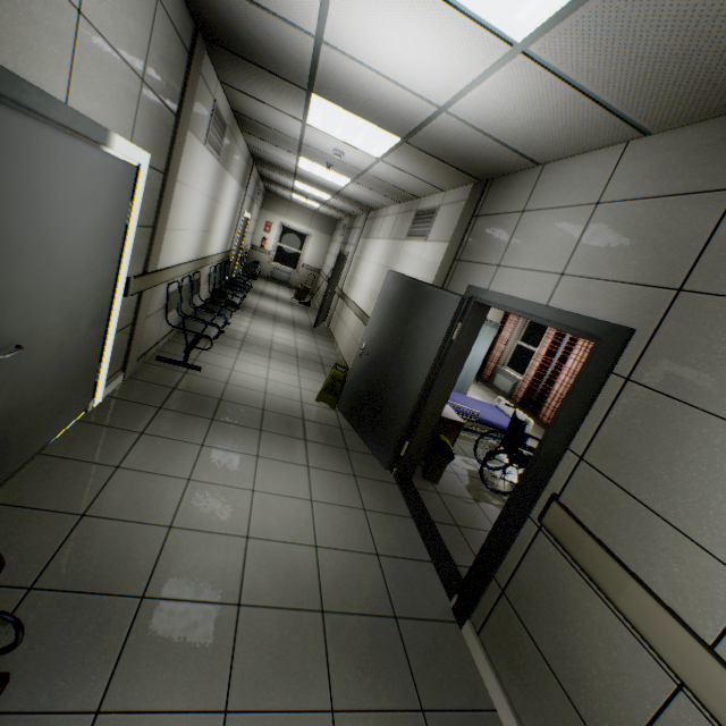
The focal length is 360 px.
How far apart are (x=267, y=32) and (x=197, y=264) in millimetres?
3631

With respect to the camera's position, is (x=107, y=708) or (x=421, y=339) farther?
(x=421, y=339)

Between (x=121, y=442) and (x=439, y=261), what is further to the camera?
(x=439, y=261)

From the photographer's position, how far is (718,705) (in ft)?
4.06

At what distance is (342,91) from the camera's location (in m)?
3.14

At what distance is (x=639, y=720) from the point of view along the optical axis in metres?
1.46

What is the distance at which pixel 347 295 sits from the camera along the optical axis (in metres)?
9.03

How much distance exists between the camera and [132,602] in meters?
1.87

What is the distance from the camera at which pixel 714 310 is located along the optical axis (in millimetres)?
1619

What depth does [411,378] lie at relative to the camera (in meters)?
3.94

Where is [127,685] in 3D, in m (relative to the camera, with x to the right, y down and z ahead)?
(-1.01, 1.39, 1.56)

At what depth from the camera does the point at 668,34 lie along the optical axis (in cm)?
149

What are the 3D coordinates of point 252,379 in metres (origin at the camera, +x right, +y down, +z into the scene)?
(-1.55, 0.23, 5.09)

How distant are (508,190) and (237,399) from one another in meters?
3.69

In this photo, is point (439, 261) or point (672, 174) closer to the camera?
point (672, 174)

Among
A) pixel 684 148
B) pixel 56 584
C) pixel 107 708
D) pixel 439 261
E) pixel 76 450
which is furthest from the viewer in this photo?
pixel 439 261

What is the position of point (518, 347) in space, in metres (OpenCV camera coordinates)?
(4.43, -0.44, 10.32)

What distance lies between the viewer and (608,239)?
7.38ft

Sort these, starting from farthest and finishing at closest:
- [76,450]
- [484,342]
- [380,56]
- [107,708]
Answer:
[484,342] > [76,450] > [380,56] > [107,708]

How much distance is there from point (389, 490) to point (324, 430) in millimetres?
1140

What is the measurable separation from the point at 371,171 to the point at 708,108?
423 centimetres

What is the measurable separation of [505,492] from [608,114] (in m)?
3.90

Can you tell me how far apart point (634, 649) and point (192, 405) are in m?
3.86
